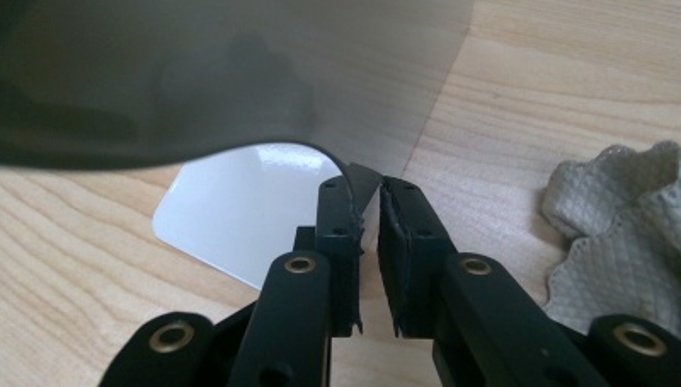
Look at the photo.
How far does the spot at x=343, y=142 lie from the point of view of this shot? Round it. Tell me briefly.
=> Approximately 14 cm.
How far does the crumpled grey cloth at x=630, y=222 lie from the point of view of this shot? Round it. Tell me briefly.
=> Approximately 11 cm.
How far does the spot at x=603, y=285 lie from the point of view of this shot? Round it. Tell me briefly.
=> Approximately 11 cm.
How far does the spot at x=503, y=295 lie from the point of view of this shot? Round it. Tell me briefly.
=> Approximately 6 cm.
